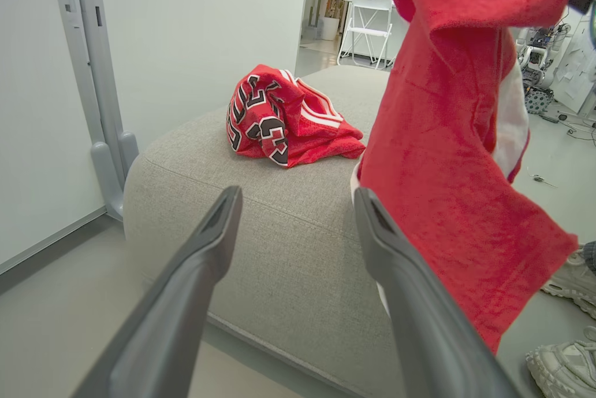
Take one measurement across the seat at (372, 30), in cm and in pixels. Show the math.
Real span ≈ 49.4 cm
Edge pixels: (346, 27), (390, 33)
Span in pixels = sqrt((390 - 346)^2 + (33 - 27)^2) = 44 px
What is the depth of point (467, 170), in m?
0.19
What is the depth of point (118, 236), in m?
0.72
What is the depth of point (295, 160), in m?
0.39
